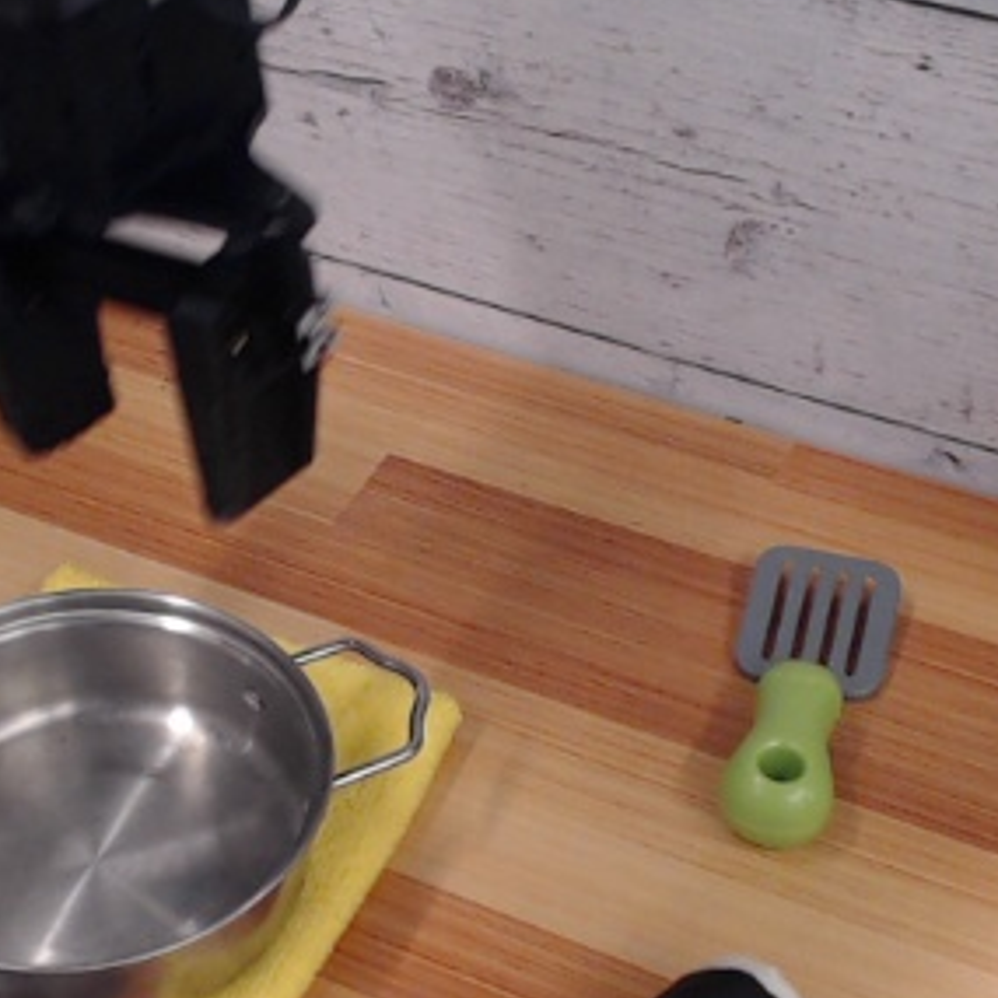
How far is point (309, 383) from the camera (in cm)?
41.2
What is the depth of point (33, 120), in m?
0.385
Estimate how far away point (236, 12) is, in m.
0.395
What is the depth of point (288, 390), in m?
0.415
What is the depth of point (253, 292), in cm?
38.3
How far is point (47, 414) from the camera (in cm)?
44.9
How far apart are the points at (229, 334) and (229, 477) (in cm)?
3.4
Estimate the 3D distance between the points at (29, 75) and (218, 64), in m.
0.037
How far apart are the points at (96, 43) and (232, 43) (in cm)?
3.5
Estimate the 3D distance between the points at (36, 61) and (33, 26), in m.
0.007
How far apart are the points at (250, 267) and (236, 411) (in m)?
0.027
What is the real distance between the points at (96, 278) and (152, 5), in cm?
5.6
